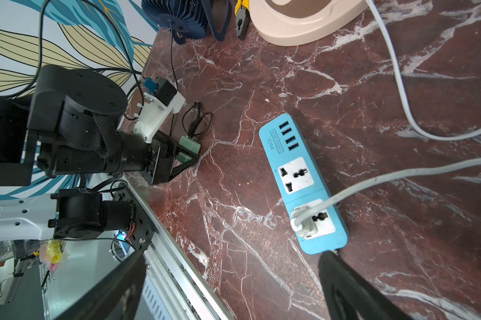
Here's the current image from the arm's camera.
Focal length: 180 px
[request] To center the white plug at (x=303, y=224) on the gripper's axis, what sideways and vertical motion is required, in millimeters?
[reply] It's 80 mm right and 64 mm down in the gripper's frame.
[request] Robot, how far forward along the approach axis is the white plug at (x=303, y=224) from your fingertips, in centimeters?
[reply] Around 8.6 cm forward.
